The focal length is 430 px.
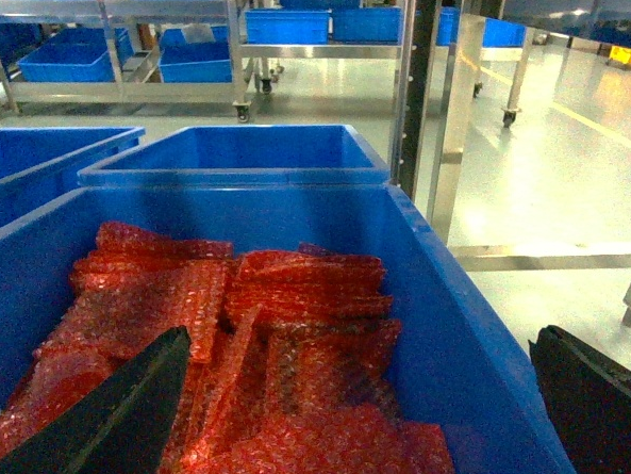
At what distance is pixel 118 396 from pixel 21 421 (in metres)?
0.254

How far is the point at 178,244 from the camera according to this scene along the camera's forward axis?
0.438 meters

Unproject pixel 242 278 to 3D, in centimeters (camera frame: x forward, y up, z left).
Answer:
(38.9, -3.8, 6.7)

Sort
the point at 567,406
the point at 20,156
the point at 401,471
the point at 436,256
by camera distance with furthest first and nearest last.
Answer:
the point at 20,156 → the point at 436,256 → the point at 401,471 → the point at 567,406

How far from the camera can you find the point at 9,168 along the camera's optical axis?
35.66 inches

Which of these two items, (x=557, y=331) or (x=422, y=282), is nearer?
(x=557, y=331)

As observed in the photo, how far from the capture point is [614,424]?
2.94 inches

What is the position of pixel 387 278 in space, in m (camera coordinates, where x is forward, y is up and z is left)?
(0.412, -0.040, -0.070)

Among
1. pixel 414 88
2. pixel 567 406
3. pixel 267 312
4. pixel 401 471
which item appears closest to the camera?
pixel 567 406

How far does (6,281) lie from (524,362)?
356 millimetres

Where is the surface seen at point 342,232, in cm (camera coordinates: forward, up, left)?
(47.9, 0.5, -3.0)

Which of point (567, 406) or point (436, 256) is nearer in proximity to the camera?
point (567, 406)

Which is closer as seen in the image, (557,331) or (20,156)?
(557,331)

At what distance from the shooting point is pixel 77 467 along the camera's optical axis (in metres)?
0.061

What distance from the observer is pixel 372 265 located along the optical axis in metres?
0.398

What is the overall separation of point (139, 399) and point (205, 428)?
19.2 centimetres

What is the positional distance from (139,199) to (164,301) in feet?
0.487

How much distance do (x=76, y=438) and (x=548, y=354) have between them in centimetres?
9.2

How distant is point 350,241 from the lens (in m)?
0.482

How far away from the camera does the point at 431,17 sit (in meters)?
0.643

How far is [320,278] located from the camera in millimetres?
394

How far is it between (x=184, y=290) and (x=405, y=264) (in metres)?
0.192

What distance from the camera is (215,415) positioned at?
25.5 cm
